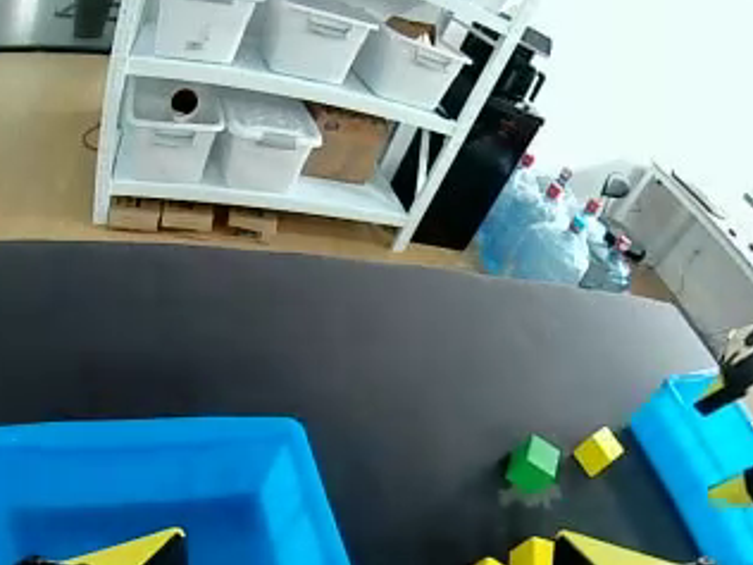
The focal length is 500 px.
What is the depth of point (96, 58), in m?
2.15
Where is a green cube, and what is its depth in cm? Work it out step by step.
Pixel: (532, 463)
Endpoints: (517, 489), (549, 441)
Size in pixels = √((549 − 517)² + (489 − 441)²) = 58 px
Actual size ≈ 4.5 cm
Distance = focal length × actual size ÷ size in pixels = 500 × 4.5 ÷ 58 = 38.8 cm
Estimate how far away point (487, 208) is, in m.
1.92
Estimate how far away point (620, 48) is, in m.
2.08
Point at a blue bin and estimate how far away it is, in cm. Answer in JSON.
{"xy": [697, 451], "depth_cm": 41.7}
